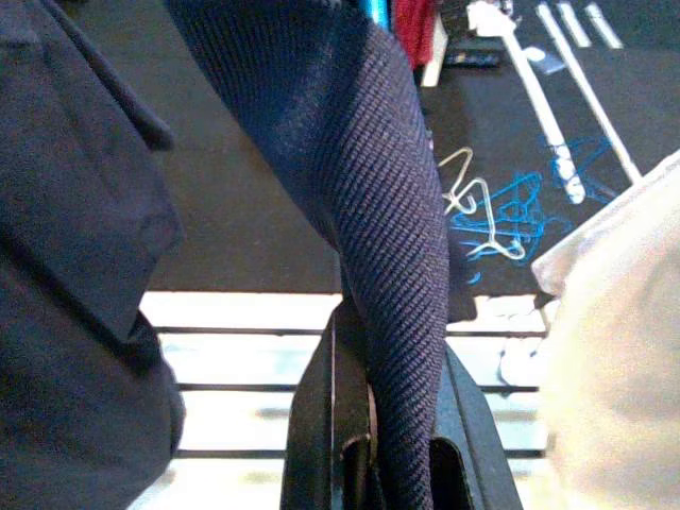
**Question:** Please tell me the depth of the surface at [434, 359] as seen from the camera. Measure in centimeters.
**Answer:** 6.8 cm

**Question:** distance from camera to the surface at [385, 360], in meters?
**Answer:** 0.067 m

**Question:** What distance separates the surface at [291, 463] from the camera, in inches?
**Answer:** 2.7 in

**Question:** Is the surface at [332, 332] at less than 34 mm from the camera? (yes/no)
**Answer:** No

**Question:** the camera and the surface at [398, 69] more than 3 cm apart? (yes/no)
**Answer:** Yes

